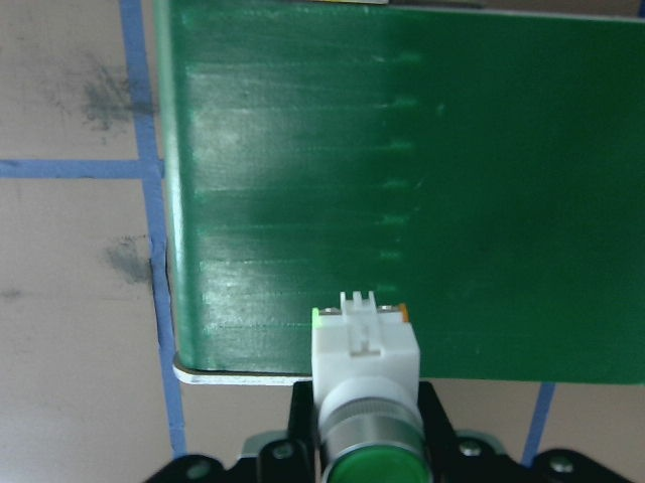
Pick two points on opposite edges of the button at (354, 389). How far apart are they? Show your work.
Actual span ~ 3.0 cm
Edge pixels: (312, 394), (419, 384)
Span in pixels = sqrt((419 - 312)**2 + (394 - 384)**2) = 107 px
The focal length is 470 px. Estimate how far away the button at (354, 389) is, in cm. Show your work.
Depth = focal length * actual span / span in pixels = 470 * 3.0 / 107 = 13.2 cm
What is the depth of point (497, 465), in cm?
10.6
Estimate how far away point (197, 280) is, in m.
0.191
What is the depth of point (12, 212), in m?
0.252
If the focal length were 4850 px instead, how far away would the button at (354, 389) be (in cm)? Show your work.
Depth = focal length * actual span / span in pixels = 4850 * 3.0 / 107 = 136.0 cm
